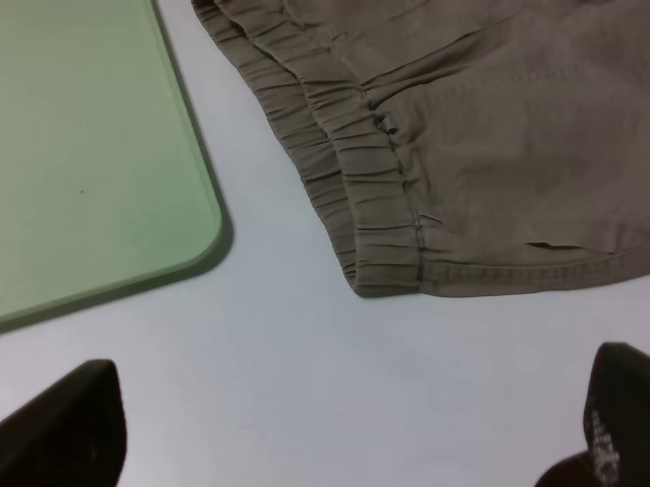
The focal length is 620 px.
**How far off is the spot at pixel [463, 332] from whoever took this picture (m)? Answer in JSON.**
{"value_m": 0.372}

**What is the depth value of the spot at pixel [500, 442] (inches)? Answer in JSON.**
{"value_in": 13.2}

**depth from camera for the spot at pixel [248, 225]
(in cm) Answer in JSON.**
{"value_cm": 41.2}

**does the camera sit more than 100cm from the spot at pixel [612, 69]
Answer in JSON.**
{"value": false}

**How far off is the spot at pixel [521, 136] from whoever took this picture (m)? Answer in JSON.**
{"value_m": 0.417}

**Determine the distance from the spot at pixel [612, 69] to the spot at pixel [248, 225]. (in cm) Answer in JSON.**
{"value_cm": 27.2}

